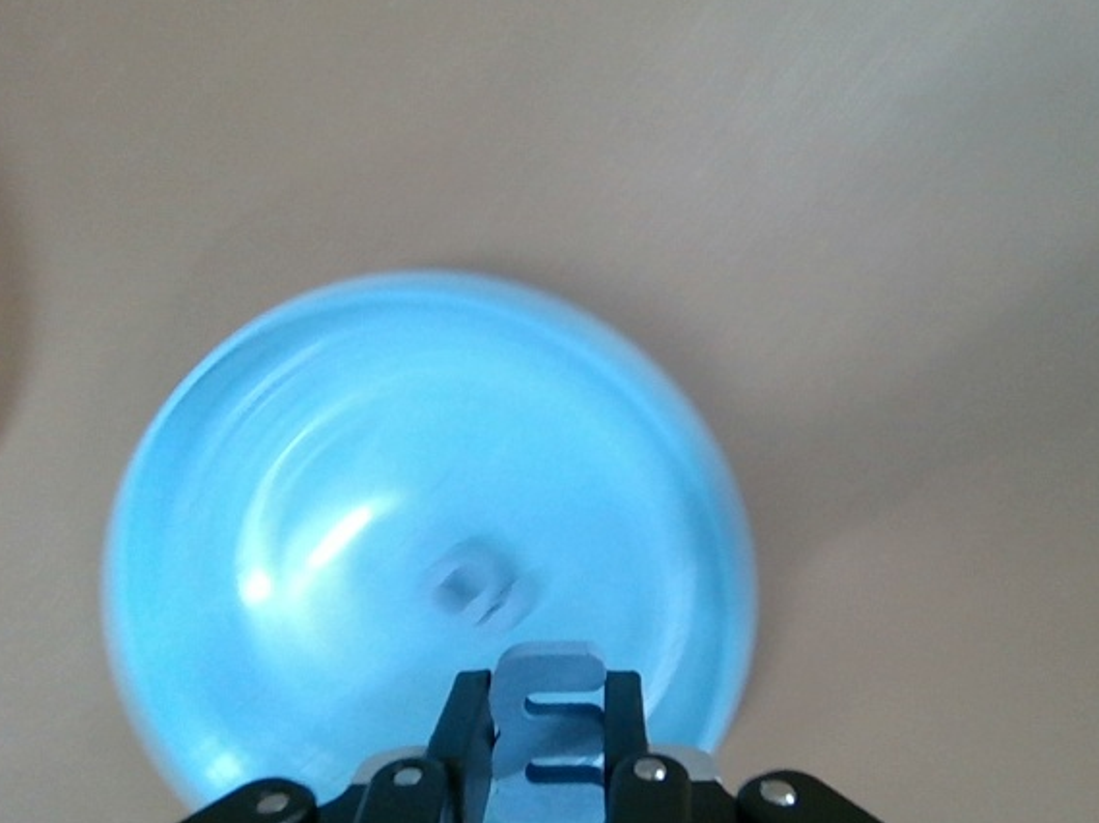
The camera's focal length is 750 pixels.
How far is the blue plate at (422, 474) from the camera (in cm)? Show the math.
Actual span ≈ 20.0 cm
Edge pixels: (106, 569), (732, 487)
Apparent span = √((732 − 106)² + (569 − 487)²) = 631 px
Distance = focal length × actual span / apparent span = 750 × 20.0 / 631 = 23.8 cm
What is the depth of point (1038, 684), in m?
0.246
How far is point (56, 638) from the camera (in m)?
0.266
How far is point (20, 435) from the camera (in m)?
0.258
